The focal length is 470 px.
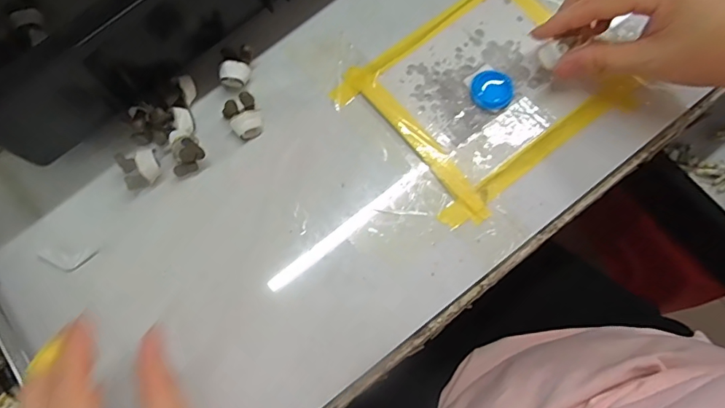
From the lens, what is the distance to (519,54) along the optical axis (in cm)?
36.6

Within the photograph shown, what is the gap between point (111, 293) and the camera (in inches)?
11.72

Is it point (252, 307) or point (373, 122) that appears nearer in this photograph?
point (252, 307)

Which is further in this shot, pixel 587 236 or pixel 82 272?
pixel 587 236

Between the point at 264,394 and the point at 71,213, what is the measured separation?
186mm

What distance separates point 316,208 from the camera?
32.8 centimetres

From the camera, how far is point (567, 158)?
0.344 metres

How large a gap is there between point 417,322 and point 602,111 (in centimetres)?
19.7

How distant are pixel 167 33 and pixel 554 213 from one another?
311 millimetres

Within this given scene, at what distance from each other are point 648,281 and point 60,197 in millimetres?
673

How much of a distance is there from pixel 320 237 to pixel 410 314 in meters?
0.080

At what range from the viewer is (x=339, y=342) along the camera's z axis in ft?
1.016

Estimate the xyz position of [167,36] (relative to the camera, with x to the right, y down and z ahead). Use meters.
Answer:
(-0.146, -0.124, 0.343)

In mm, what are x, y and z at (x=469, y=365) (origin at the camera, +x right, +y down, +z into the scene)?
(96, 148, 435)

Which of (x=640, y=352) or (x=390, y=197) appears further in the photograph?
(x=640, y=352)

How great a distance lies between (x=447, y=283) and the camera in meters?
0.316

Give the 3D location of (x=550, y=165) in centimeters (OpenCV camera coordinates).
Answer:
(12.8, -2.6, 34.1)

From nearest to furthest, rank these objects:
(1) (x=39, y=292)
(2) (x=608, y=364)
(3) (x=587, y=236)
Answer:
(1) (x=39, y=292), (2) (x=608, y=364), (3) (x=587, y=236)

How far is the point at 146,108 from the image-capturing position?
0.321 m

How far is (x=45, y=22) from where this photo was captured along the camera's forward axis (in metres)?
0.328

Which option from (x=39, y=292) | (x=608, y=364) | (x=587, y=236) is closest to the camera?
(x=39, y=292)

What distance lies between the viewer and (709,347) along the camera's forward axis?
15.61 inches

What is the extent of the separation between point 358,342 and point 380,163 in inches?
4.92
